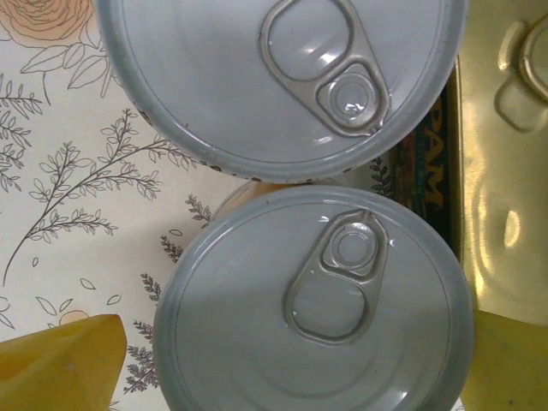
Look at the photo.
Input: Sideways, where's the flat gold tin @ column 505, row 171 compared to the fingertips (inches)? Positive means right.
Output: 2.2
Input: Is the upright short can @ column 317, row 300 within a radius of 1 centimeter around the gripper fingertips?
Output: No
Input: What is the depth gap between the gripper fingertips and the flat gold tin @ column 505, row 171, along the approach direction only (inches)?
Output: 0.4
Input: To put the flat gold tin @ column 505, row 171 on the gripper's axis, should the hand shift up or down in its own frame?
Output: up
